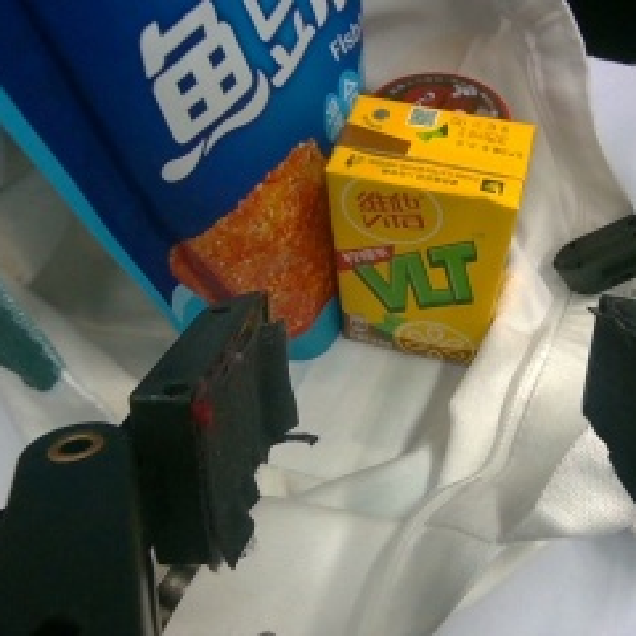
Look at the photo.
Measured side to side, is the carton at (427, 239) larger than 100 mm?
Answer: No
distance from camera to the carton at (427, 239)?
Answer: The depth is 19.9 cm.
